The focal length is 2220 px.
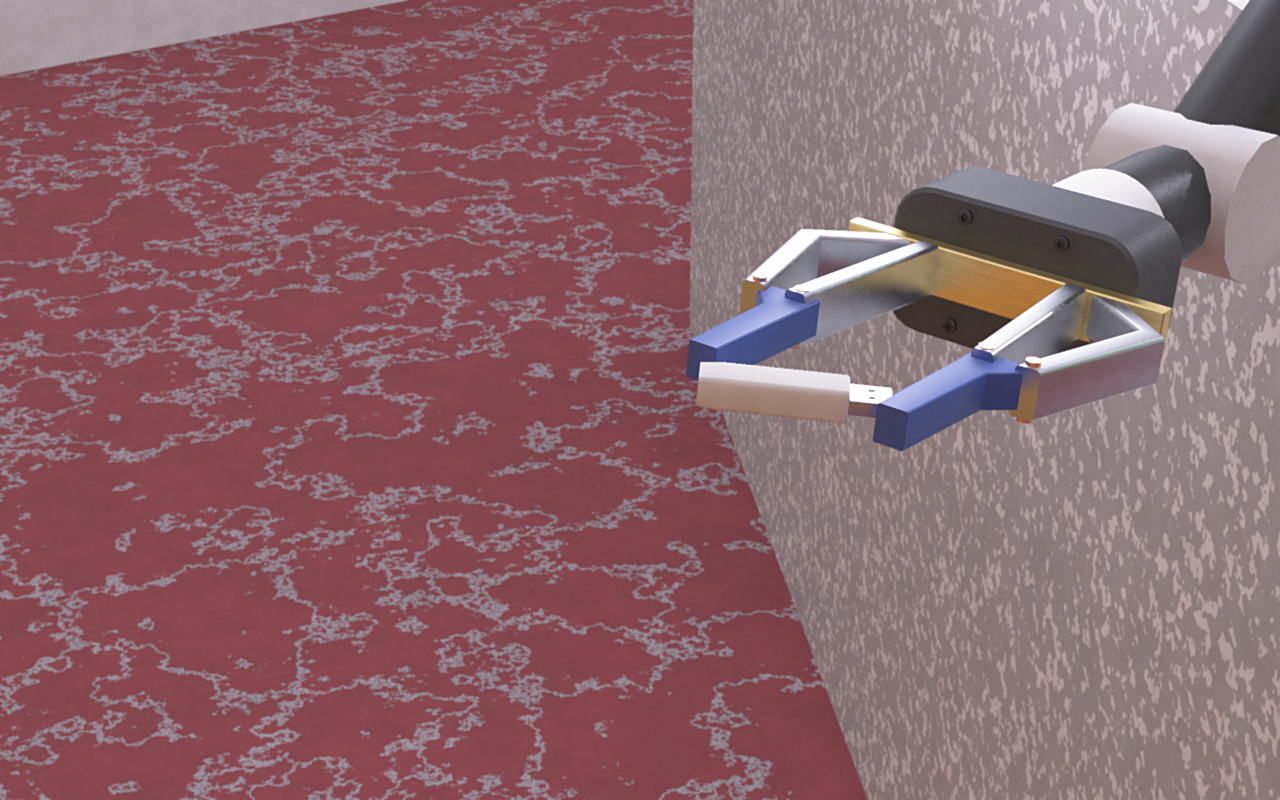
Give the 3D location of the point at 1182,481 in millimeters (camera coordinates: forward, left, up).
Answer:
(1128, -276, -41)

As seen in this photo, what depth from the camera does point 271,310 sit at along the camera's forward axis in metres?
2.95

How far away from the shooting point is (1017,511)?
1428 mm

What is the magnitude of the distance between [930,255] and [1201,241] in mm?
136

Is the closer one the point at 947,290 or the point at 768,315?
the point at 768,315

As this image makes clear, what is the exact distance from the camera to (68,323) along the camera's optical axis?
9.540 feet

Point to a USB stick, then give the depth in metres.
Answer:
(785, 392), 0.603 metres

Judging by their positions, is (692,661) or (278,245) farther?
(278,245)

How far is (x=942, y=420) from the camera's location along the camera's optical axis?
60.8 cm

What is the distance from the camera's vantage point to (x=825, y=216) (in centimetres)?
199.0

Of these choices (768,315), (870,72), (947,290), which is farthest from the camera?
(870,72)

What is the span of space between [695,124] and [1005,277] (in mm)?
2079

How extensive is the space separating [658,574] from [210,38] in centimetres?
220.6

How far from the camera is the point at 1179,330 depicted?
3.680 ft

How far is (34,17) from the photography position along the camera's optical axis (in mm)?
3938

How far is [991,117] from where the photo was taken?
1.44m

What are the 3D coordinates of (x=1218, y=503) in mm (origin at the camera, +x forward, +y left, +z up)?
(1081, -282, -50)

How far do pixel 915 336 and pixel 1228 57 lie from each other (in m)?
0.86
